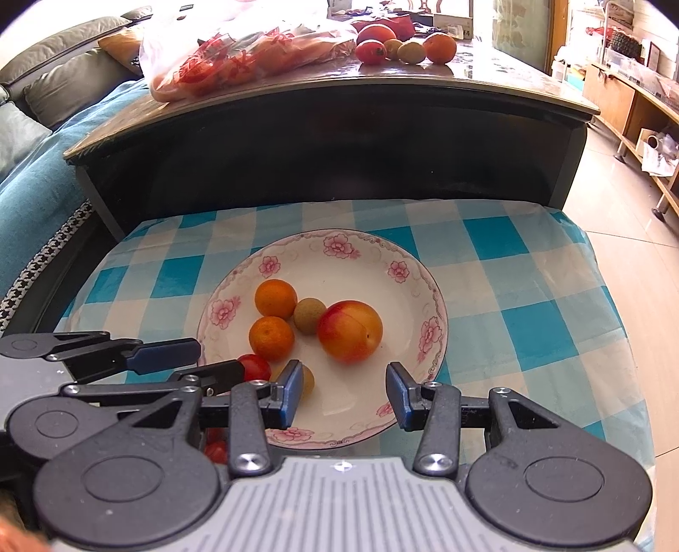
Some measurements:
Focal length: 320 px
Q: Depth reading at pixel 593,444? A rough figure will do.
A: 5 centimetres
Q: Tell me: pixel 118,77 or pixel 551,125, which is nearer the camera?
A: Pixel 551,125
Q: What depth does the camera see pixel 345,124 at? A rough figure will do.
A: 27 centimetres
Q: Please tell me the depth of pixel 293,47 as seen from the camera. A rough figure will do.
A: 25 centimetres
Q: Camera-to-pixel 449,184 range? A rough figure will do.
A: 31 centimetres
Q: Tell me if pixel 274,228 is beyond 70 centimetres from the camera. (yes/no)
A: No
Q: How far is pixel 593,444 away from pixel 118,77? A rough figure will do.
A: 148 centimetres
